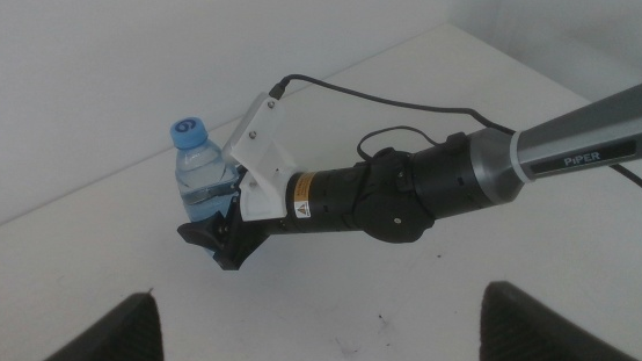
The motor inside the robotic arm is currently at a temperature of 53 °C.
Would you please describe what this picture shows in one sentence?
A black and silver robotic arm reaches in from the right, with its gripper at a clear bottle with a blue cap, on a pale surface beside a plain, light wall.
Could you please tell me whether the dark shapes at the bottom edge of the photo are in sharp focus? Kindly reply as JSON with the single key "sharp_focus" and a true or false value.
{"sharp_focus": false}
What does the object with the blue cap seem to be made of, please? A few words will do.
Clear plastic
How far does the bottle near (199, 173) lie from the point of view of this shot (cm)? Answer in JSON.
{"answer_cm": 45.5}
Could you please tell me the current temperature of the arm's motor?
The arm's motor is currently at 53 °C.
